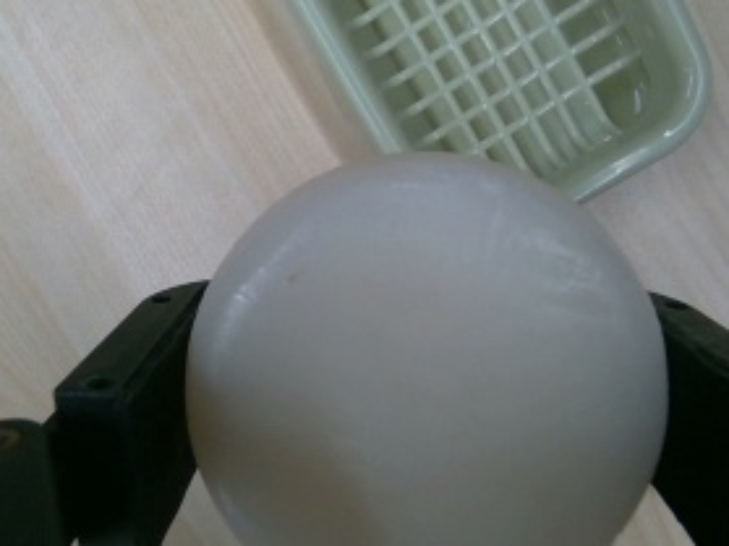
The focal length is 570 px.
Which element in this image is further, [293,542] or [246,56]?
[246,56]

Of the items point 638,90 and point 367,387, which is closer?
point 367,387

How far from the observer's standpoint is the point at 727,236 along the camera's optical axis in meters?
0.186

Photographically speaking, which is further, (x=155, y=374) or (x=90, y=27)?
(x=90, y=27)

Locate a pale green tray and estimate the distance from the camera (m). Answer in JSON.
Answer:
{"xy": [691, 84], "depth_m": 0.150}

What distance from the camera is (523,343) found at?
7.1cm

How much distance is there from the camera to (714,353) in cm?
7.4

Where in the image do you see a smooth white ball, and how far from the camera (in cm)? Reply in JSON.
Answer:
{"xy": [424, 353], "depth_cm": 7.1}

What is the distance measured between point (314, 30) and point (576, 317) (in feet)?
0.362

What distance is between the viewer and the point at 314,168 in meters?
0.186

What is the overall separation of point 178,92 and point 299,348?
0.140m

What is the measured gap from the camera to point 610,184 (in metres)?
0.154

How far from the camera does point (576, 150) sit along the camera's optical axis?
17.7 cm

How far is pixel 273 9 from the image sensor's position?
7.01 inches

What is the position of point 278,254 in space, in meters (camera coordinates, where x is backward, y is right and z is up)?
(-0.072, -0.011, 0.002)

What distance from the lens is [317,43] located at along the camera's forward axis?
0.149 m

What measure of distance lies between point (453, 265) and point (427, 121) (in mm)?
116

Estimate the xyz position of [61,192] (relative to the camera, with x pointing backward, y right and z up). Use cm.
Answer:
(-18.9, -10.2, 2.7)

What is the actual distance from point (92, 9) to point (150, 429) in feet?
0.533
